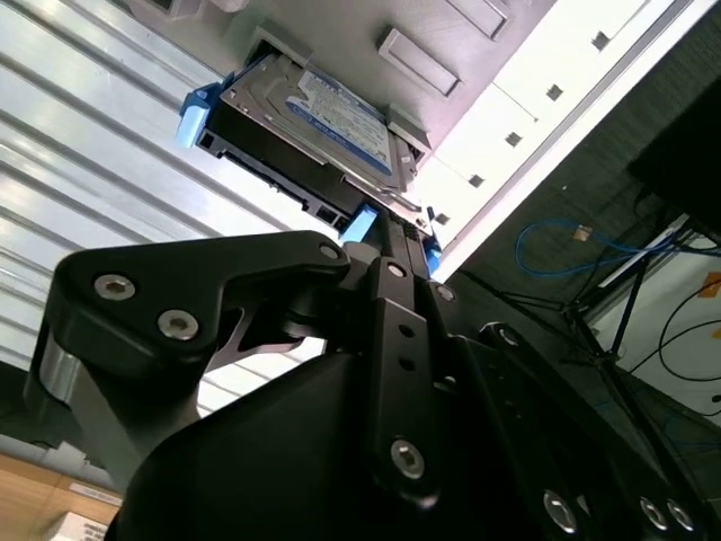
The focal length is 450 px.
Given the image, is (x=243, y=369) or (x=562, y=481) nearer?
(x=562, y=481)

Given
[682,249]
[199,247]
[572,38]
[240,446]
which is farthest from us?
[682,249]

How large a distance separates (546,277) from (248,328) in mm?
1356

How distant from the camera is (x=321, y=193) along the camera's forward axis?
18.0 centimetres

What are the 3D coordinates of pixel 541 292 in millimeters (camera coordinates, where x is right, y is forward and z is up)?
(555, 1358, -75)

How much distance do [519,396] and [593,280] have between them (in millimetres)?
1402

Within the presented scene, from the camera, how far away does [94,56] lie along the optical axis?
0.967ft

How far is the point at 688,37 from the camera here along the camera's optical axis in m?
0.981

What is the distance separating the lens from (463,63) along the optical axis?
0.284 metres

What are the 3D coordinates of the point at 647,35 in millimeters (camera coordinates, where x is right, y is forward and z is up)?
(185, 284, 150)

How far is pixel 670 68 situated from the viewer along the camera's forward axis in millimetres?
1014

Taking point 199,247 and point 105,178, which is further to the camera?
point 105,178

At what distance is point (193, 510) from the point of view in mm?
52

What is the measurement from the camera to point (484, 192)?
0.344 metres

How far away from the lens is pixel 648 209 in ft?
3.937

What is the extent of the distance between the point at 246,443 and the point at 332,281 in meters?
0.054

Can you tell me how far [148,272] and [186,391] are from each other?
0.075 feet

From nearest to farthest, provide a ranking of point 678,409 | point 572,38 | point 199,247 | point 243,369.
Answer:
1. point 199,247
2. point 572,38
3. point 243,369
4. point 678,409

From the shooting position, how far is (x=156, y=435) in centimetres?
6.8

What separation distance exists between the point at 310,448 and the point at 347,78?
271 mm

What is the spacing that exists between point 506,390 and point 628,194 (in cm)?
131.0

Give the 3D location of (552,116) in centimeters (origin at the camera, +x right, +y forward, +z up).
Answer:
(13.6, 31.3, 10.7)

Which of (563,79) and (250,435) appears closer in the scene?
(250,435)
